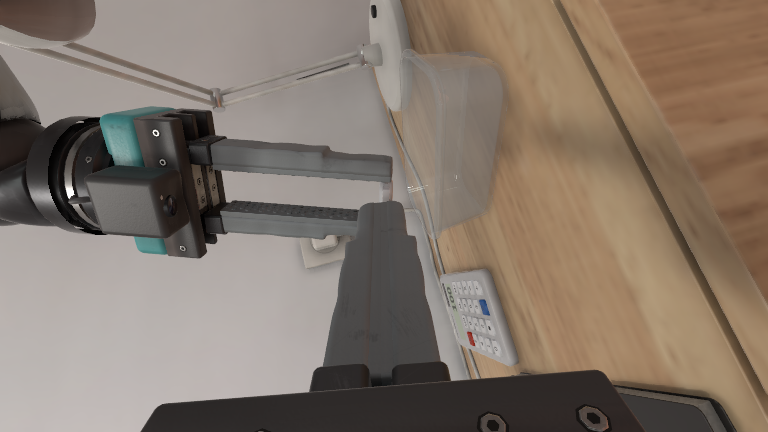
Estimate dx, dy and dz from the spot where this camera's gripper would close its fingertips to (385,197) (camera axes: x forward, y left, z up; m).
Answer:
(0.013, -0.002, 0.011)

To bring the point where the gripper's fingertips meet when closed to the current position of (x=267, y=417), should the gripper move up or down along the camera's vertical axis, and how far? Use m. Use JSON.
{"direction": "down", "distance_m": 0.034}

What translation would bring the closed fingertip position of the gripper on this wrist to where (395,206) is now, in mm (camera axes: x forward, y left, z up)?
(-12, -6, 5)

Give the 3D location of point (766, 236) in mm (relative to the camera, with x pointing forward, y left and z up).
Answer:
(132, -152, -8)

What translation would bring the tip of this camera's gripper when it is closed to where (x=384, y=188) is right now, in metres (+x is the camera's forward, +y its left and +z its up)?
(0.014, -0.001, 0.016)

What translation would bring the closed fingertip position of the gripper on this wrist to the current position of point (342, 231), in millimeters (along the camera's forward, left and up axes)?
(28, 24, -9)

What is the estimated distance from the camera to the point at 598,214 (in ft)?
0.626

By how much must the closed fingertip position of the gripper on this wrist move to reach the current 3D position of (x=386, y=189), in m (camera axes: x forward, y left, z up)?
(0.013, -0.002, 0.015)

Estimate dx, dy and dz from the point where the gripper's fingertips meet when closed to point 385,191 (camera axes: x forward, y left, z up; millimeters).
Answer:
(12, -2, 14)

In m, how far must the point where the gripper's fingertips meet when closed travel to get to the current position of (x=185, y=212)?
0.109

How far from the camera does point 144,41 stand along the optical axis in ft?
2.166

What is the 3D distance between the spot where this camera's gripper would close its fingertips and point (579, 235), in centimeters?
13.1

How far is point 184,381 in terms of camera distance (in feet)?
1.641

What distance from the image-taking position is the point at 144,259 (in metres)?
0.545

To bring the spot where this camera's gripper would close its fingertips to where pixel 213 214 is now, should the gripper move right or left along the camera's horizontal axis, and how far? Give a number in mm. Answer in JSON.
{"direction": "left", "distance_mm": 100}

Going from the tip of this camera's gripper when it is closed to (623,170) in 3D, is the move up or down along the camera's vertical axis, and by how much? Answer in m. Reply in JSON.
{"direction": "up", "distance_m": 0.023}

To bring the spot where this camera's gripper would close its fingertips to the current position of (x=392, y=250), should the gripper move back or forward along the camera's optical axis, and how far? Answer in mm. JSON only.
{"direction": "back", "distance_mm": 48}
